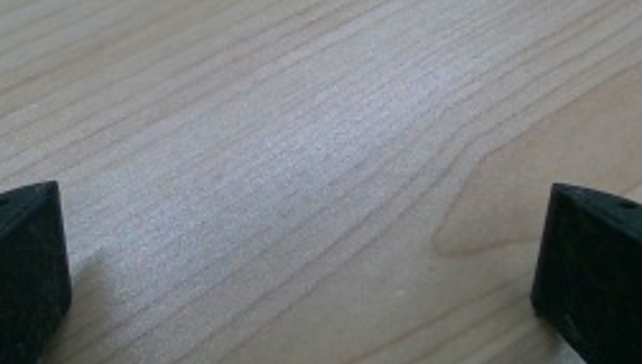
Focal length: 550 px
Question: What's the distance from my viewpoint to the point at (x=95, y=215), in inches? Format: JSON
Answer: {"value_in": 4}

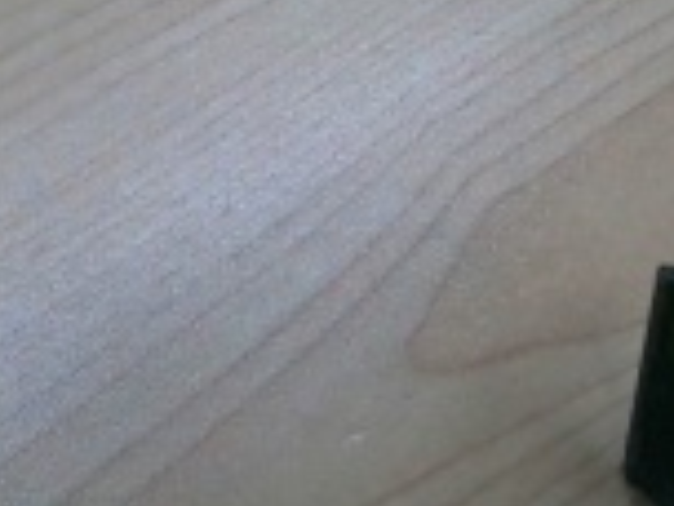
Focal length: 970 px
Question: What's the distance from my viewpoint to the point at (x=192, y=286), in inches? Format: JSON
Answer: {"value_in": 4}

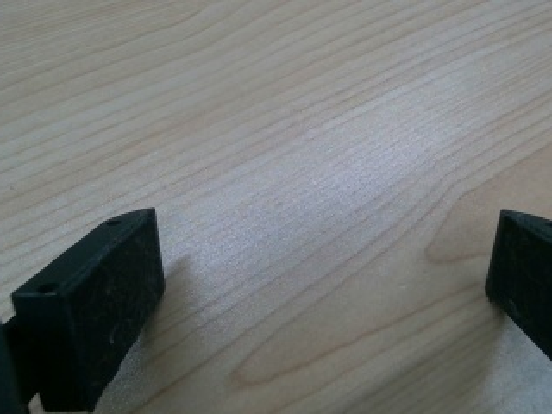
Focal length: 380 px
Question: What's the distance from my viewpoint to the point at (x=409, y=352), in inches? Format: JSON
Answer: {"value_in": 4}

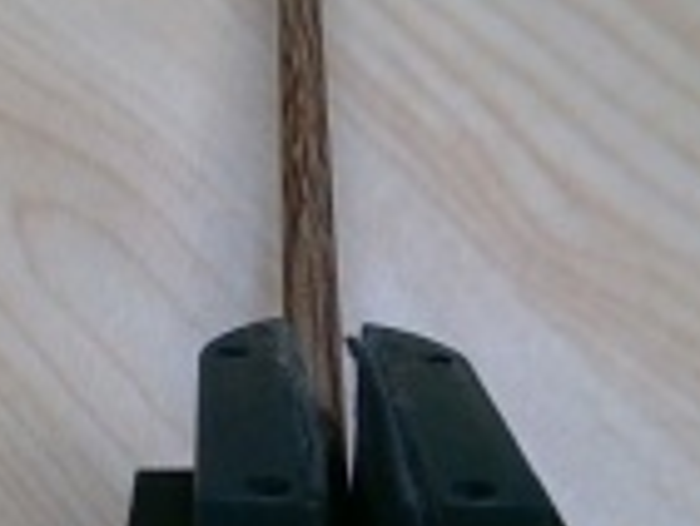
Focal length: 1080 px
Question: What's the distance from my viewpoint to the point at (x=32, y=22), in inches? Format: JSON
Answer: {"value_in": 6}

